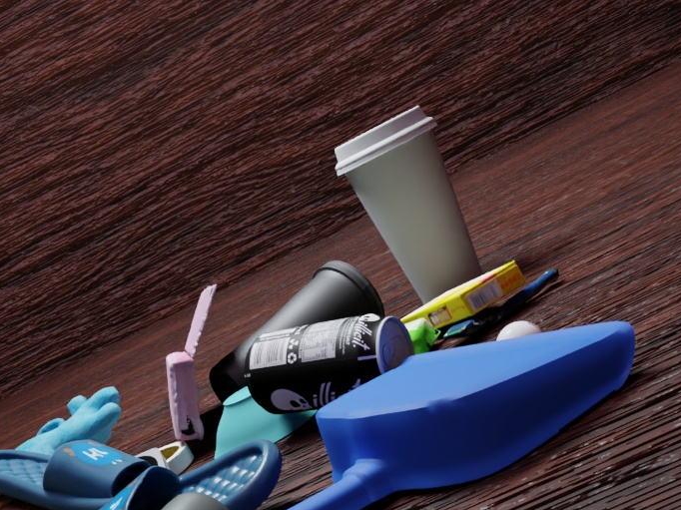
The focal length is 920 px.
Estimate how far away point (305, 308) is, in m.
1.018
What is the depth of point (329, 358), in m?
0.810
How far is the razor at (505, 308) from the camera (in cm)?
90.7
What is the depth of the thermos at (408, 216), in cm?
110.6
